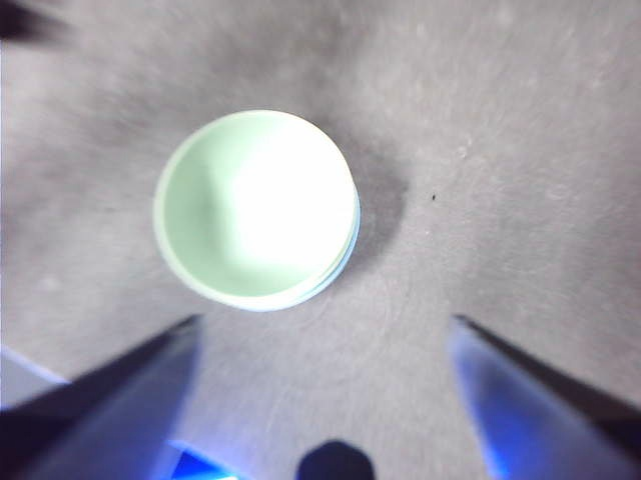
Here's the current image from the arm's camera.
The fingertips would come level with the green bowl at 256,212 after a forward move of 24.7 cm.
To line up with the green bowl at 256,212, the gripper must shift left.
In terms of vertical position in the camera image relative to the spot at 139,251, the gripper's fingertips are further down.
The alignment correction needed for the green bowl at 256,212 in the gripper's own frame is 6.0 cm to the left and 4.5 cm down.
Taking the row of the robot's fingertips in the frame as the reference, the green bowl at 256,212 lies above it.
